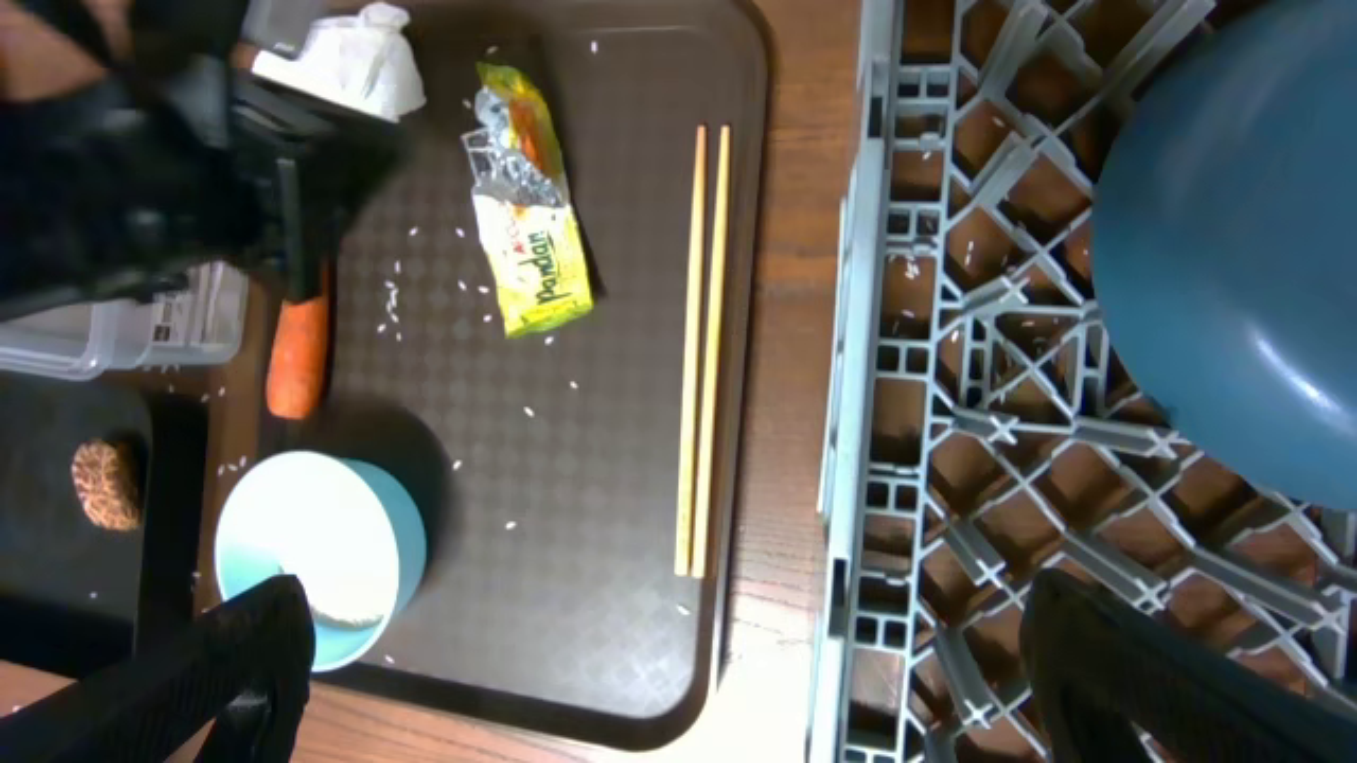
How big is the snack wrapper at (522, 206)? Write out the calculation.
Actual size ≈ 15.0 cm
Opposite edges: (489, 64), (551, 328)
Size in pixels = √((551 - 489)² + (328 - 64)²) = 271 px
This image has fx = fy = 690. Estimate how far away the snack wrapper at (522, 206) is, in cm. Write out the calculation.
Distance = focal length · actual size / size in pixels = 690 · 15.0 / 271 = 38.2 cm
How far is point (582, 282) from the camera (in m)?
0.379
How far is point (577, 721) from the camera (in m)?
0.386
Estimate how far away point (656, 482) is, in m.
0.375
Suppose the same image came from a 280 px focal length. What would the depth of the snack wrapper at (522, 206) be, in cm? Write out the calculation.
Distance = focal length · actual size / size in pixels = 280 · 15.0 / 271 = 15.5 cm
